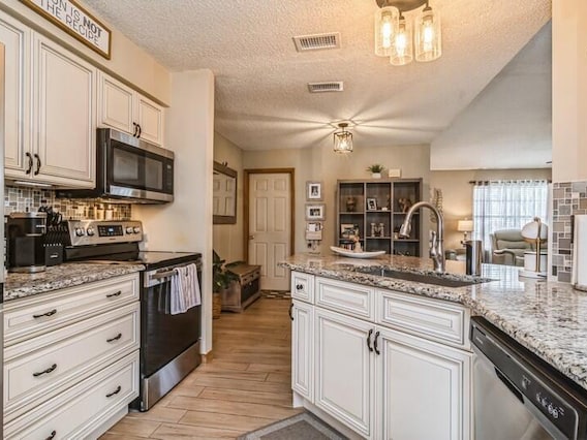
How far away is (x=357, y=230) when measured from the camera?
5.69 meters

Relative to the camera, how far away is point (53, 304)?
1643 mm

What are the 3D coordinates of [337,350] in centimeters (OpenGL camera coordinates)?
(23, -69, -197)

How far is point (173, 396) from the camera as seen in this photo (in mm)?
2485

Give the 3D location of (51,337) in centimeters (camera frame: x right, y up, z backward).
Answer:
(-108, -52, -163)

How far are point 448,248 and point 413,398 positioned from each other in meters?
7.68

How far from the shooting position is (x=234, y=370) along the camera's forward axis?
2.93 metres

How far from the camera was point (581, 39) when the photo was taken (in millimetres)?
1575

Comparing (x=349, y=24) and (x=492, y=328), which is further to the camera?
(x=349, y=24)

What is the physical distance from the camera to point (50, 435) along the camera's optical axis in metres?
1.63

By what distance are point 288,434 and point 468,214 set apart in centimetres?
815

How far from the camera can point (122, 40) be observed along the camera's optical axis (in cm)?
252

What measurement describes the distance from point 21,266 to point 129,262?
594 millimetres

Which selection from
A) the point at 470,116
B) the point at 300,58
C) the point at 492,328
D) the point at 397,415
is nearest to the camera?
the point at 492,328

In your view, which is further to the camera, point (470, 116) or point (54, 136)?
point (470, 116)

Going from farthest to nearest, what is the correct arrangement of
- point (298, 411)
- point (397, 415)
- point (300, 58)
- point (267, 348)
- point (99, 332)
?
point (267, 348) → point (300, 58) → point (298, 411) → point (99, 332) → point (397, 415)

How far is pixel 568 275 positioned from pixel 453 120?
135 inches

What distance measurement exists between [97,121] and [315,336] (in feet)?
6.26

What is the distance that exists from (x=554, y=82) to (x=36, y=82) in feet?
8.24

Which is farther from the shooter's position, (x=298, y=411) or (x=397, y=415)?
(x=298, y=411)

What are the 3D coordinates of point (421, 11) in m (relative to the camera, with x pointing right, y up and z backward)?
(0.67, 1.09, -1.96)

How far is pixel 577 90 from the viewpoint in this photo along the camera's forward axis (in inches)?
62.5

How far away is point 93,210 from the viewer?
281cm
